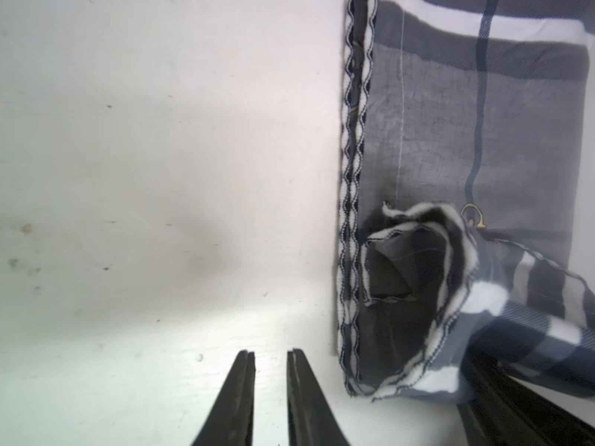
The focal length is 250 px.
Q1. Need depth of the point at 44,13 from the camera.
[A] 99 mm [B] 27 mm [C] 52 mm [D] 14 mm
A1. [A]

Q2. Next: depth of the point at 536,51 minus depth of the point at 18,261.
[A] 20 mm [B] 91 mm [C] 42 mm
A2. [B]

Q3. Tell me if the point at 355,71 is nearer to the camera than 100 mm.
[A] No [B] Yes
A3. [A]

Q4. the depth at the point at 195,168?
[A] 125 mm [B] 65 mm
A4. [A]

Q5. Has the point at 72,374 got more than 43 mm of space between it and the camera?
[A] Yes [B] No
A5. [A]

